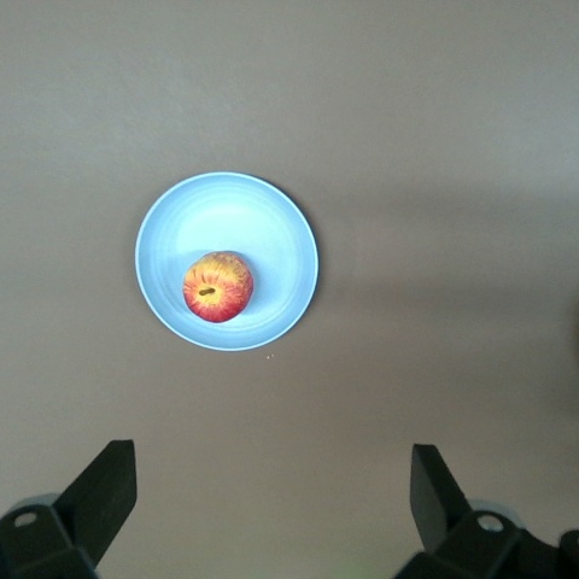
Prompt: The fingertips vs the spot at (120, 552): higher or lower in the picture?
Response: higher

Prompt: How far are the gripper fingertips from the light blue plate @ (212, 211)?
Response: 389 mm

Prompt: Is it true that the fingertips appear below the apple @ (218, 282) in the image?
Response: yes

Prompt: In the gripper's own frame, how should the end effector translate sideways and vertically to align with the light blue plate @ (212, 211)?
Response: left by 90 mm / up by 122 mm

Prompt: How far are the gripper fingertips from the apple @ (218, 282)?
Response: 326 mm

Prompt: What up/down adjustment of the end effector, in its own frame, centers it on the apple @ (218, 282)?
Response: up by 47 mm

